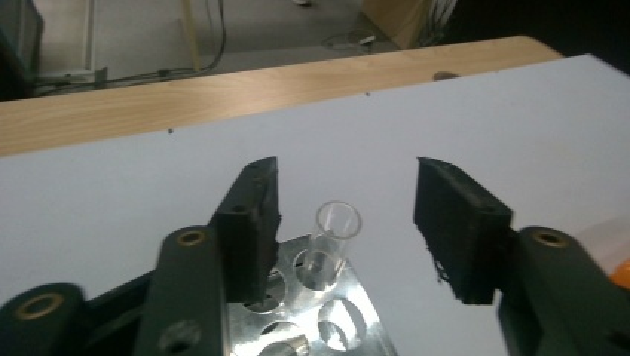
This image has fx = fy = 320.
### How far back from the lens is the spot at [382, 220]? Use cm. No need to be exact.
24 cm

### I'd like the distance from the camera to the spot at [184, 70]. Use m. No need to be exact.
1.49 m

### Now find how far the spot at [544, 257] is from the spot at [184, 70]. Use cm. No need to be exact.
165 cm

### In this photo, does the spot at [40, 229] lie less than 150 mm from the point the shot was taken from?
No

